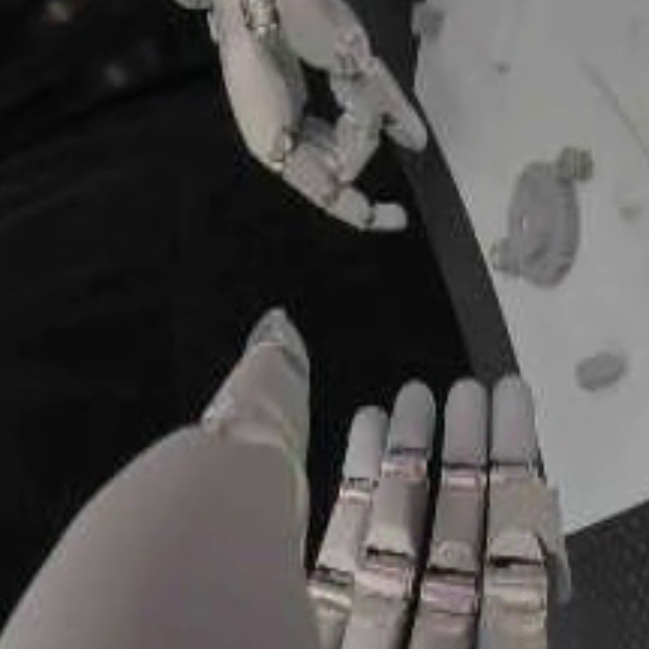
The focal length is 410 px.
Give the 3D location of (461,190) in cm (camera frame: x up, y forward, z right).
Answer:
(9.8, 36.5, 12.1)

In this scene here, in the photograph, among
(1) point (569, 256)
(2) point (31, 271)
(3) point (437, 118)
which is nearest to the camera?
(1) point (569, 256)

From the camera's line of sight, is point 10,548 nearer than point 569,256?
No

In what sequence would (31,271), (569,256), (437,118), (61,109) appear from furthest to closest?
(61,109) > (31,271) > (437,118) > (569,256)

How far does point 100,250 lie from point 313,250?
1.609 ft

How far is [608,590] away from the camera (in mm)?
192

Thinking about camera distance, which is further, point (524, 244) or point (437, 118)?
point (437, 118)

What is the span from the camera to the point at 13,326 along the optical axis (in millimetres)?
802

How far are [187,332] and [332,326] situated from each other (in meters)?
0.262

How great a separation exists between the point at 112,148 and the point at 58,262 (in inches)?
13.41

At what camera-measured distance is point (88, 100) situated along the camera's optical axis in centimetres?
112.5

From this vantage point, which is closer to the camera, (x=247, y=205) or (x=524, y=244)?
(x=524, y=244)

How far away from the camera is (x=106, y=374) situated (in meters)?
0.710

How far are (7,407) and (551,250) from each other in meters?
0.934

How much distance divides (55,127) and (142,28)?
0.386 meters

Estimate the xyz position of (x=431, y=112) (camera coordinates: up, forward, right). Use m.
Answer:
(0.169, 0.398, 0.106)

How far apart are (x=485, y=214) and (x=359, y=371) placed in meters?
0.383

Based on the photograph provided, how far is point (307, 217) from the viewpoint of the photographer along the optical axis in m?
0.857

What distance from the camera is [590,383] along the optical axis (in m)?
0.196

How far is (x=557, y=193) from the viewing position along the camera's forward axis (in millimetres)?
224

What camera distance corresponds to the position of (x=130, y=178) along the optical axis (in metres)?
0.984

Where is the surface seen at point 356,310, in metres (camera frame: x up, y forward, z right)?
(0.020, 0.738, 0.055)

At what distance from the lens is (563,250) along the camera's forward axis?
22.5 centimetres
